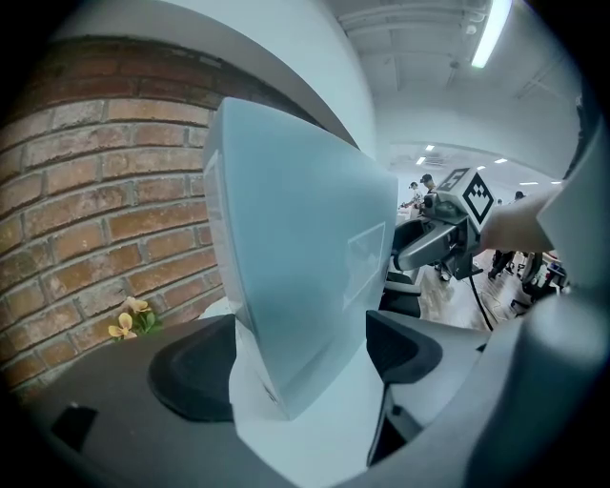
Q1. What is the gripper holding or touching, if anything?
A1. A pale blue-white box-like object

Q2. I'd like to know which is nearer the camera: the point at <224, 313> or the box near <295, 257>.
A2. The box near <295, 257>

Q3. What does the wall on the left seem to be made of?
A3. It seems to be made of reddish-brown bricks with grey mortar.

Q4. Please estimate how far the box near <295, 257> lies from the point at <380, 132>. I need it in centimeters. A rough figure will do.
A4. 298 cm

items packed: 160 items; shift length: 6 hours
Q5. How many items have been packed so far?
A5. 160 items have been packed so far.

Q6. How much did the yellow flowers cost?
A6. I can't tell what the flowers cost from this photo.

